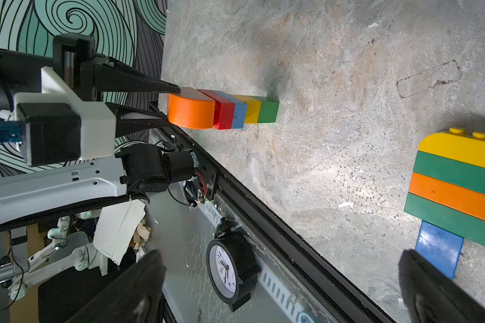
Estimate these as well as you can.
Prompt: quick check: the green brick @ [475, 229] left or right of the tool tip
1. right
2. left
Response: 1

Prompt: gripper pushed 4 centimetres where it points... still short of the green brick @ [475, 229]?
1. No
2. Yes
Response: 2

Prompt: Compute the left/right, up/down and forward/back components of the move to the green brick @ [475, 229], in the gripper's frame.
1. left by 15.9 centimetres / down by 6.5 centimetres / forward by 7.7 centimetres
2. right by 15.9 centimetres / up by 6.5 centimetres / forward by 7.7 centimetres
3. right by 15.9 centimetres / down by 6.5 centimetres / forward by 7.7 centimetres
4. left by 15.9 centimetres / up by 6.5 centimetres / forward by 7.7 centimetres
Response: 3

